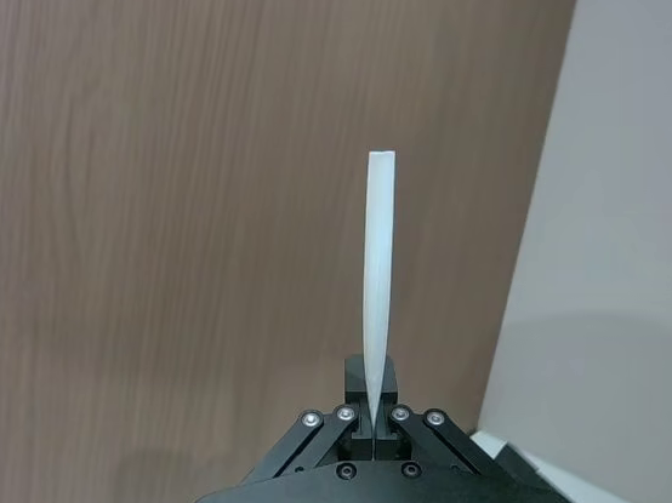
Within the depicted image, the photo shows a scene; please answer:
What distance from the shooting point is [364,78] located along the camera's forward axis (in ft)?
1.267

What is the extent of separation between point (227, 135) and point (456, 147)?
286 millimetres

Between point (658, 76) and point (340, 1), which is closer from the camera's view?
point (340, 1)

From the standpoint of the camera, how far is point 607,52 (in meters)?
0.556

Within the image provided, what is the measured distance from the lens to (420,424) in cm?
15.1

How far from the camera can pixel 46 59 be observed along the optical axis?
227 millimetres

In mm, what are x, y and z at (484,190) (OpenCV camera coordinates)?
(180, -74, 574)

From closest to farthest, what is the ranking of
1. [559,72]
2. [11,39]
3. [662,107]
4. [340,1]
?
[11,39]
[340,1]
[662,107]
[559,72]

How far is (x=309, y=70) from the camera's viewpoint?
0.345 m

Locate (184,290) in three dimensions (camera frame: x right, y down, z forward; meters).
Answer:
(-0.095, 0.025, 0.305)

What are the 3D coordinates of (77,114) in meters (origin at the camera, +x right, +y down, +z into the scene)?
(-0.128, -0.068, 0.240)

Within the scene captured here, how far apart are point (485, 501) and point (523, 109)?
56.3cm

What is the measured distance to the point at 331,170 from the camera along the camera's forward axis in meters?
0.385

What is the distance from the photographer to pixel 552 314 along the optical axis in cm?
59.5

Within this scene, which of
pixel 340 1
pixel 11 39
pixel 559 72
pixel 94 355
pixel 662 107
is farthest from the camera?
pixel 559 72

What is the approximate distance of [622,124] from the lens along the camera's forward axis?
538 mm

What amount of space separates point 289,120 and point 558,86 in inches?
17.07

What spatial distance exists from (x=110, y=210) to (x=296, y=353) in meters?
0.197

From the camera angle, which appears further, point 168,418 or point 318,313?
point 318,313

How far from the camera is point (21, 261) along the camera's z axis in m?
0.234

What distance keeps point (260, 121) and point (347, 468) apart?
256 mm

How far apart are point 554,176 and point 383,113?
30.6 centimetres
